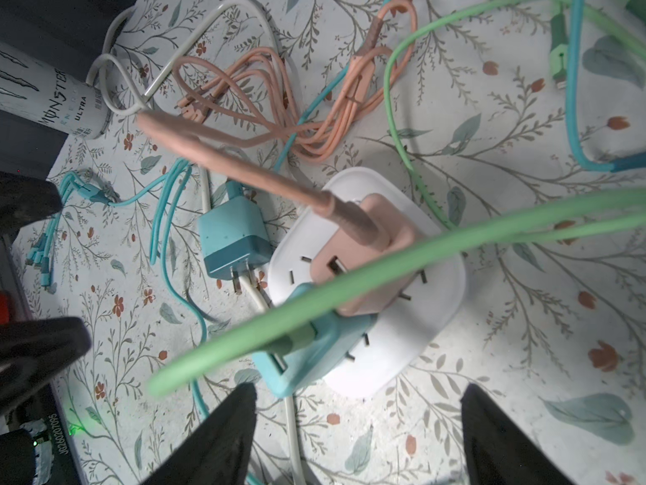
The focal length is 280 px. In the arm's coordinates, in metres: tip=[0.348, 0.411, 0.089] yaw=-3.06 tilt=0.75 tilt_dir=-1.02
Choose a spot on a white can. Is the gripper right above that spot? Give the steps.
White can: at (52, 93)
Going straight down, the gripper lands at: (395, 365)
Offset right in the picture ≈ -0.339 m
Offset up in the picture ≈ 0.221 m
Picture right, in the arm's axes = (cos(yaw), sin(yaw)) = (cos(-3.06), sin(-3.06)) = (-0.997, -0.082)
Picture up, in the arm's axes = (-sin(yaw), cos(yaw)) = (0.082, -0.997)
Move = offset right × picture right + offset up × picture up = -0.339 × (-0.997, -0.082) + 0.221 × (0.082, -0.997) = (0.356, -0.193) m
Goal = tip + move = (0.348, 0.411) + (0.356, -0.193) = (0.704, 0.218) m
Distance to move = √(0.356² + (-0.193)²) = 0.405 m
Lined up (within 0.02 m)? 0.405 ≥ 0.02, so no
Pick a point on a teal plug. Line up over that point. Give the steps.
Teal plug: at (234, 239)
Going straight down, the gripper lands at: (395, 365)
Offset right in the picture ≈ -0.110 m
Offset up in the picture ≈ 0.067 m
Picture right, in the arm's axes = (cos(yaw), sin(yaw)) = (cos(-3.06), sin(-3.06)) = (-0.997, -0.082)
Picture up, in the arm's axes = (-sin(yaw), cos(yaw)) = (0.082, -0.997)
Move = offset right × picture right + offset up × picture up = -0.110 × (-0.997, -0.082) + 0.067 × (0.082, -0.997) = (0.115, -0.058) m
Goal = tip + move = (0.348, 0.411) + (0.115, -0.058) = (0.463, 0.353) m
Distance to move = √(0.115² + (-0.058)²) = 0.129 m
Lined up before moving (within 0.02 m)? 0.129 ≥ 0.02, so no
